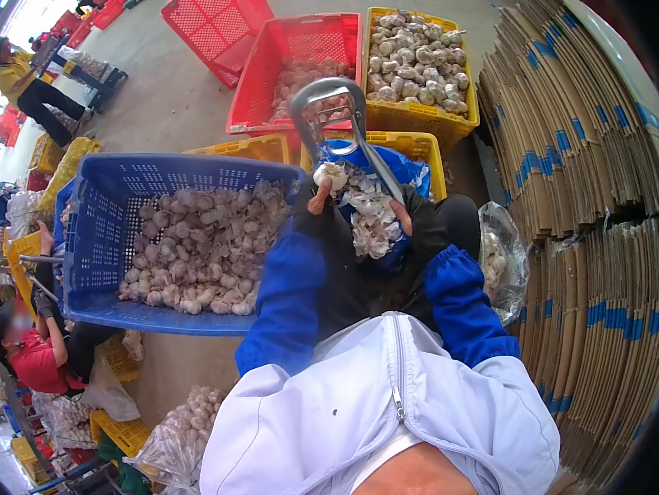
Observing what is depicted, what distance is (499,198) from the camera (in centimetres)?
73.5

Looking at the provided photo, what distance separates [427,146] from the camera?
65.3cm

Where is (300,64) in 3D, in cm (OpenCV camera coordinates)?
(-11.1, -84.3, 94.0)

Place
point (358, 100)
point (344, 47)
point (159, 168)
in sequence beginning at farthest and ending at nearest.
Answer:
point (344, 47), point (159, 168), point (358, 100)

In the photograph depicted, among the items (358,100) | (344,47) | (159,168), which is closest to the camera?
(358,100)

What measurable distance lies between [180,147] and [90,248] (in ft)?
2.816

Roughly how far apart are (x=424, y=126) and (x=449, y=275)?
0.607m

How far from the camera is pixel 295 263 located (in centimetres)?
38.9

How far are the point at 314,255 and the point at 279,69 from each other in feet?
3.323

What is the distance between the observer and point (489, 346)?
0.312 m

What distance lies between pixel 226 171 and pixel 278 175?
0.131 metres

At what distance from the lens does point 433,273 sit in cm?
39.0

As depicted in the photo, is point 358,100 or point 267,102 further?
point 267,102

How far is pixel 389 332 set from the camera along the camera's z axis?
29.7cm

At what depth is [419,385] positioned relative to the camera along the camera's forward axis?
223mm

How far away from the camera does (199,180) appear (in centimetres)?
61.2

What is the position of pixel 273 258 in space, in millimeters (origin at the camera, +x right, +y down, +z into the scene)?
(-91, 18, 408)

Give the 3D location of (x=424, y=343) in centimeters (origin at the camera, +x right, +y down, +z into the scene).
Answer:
(13.8, 13.6, 32.7)

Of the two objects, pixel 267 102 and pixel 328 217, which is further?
pixel 267 102

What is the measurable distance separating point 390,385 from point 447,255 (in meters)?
0.229

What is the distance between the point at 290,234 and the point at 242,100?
2.056ft

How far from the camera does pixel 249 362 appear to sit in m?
0.327

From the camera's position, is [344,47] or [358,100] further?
[344,47]
